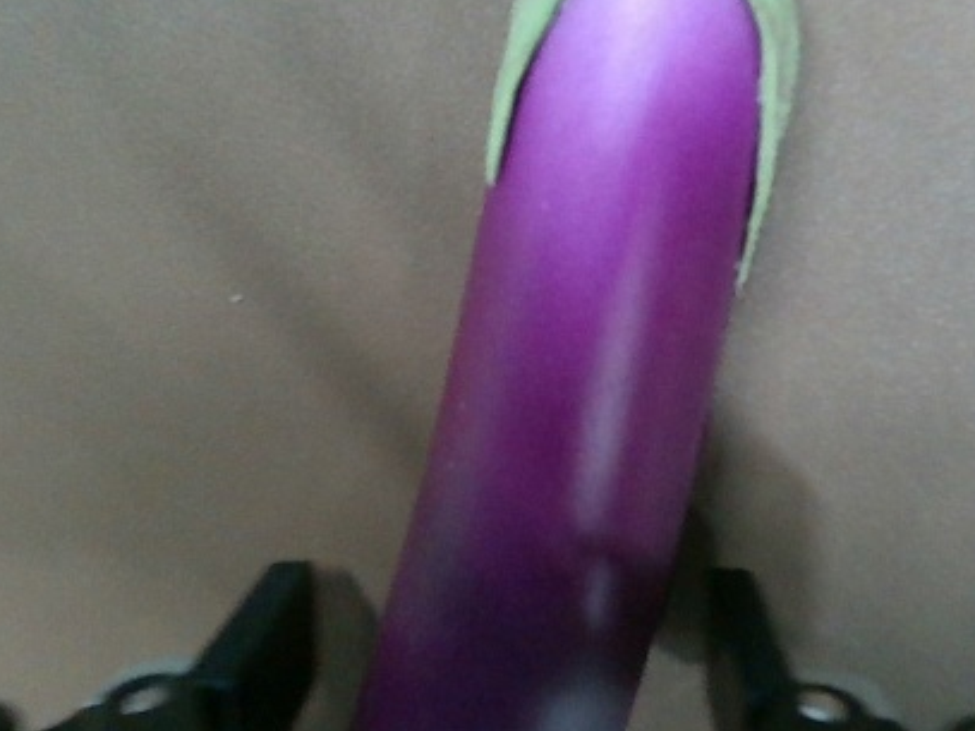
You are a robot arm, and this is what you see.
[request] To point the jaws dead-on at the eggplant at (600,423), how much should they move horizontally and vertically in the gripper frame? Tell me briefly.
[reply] Roughly 1.4 cm right and 5.1 cm up.
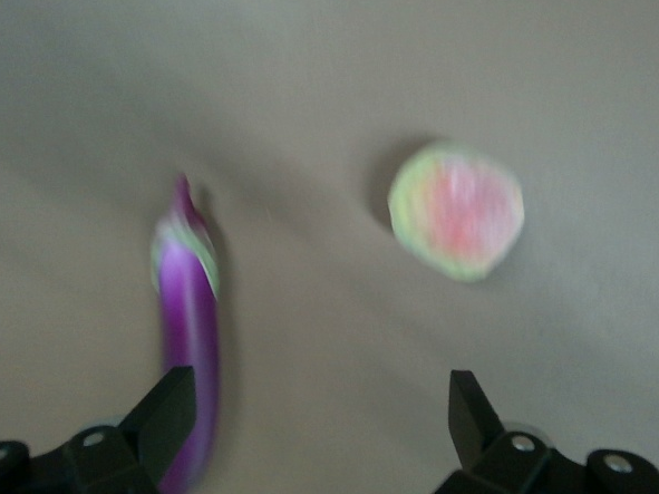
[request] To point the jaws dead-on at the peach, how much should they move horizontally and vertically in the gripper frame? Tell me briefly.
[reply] Roughly 6.6 cm right and 6.7 cm up.
